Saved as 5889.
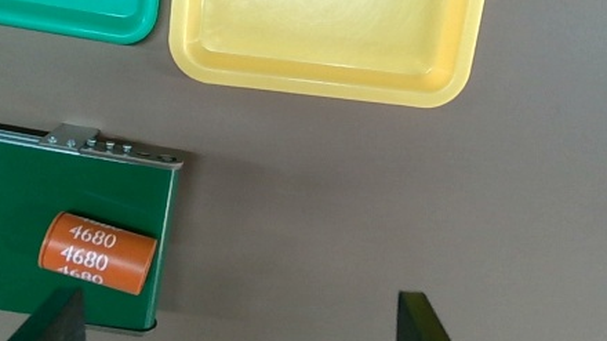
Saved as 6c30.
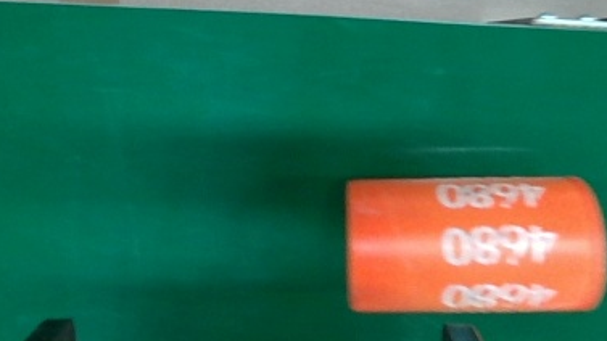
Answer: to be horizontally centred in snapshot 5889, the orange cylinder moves right.
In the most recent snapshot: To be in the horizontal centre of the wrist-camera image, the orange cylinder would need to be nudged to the left.
